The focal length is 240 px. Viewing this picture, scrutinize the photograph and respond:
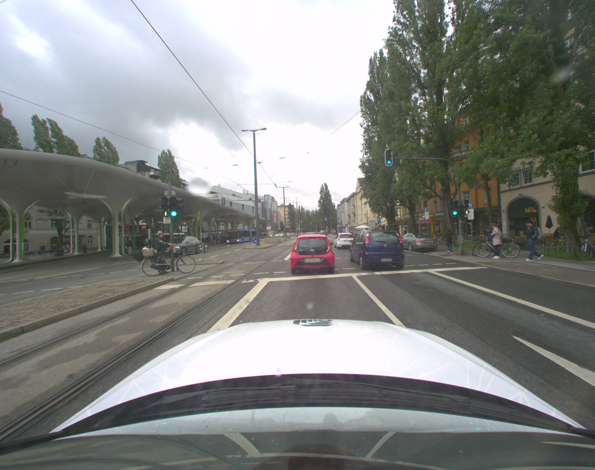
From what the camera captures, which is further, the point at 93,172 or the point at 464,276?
the point at 93,172

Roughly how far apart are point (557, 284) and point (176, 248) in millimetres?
12468

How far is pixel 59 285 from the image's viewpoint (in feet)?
29.3

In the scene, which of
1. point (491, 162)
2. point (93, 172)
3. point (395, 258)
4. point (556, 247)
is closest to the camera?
point (395, 258)

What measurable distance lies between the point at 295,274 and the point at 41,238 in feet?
207

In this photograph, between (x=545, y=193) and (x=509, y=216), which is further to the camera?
(x=509, y=216)

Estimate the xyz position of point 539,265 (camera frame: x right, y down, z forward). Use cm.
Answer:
(944, 118, 880)

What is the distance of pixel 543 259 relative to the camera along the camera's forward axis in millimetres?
9932

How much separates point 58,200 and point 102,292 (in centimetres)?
3344

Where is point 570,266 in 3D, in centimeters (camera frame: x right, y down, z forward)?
(1000, 113, 821)

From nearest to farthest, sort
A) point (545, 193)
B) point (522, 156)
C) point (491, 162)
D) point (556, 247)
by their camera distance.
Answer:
point (522, 156) → point (491, 162) → point (556, 247) → point (545, 193)

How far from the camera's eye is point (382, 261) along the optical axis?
341 inches

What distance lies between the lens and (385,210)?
3690 centimetres

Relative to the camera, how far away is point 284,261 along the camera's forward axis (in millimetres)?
12778

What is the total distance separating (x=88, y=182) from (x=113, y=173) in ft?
6.19

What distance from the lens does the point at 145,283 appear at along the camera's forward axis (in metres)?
7.50

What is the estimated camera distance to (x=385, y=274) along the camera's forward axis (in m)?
8.36

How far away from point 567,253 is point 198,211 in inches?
1582

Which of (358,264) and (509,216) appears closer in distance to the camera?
(358,264)

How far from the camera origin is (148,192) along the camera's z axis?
2337 cm

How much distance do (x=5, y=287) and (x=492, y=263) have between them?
1916 cm

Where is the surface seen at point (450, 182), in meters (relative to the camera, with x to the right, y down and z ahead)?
(13.71, -4.58, 20.39)

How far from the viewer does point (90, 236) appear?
57.0 meters
